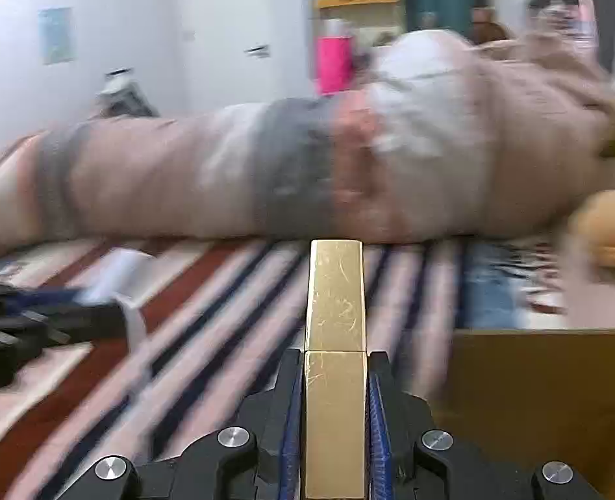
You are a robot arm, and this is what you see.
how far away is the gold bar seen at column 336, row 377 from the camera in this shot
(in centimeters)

10.3cm

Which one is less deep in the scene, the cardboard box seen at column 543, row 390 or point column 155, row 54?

The cardboard box seen at column 543, row 390

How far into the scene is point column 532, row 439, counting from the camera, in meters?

0.211m

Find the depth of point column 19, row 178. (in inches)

28.7in

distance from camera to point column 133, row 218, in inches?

29.4in

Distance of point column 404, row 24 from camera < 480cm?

Yes

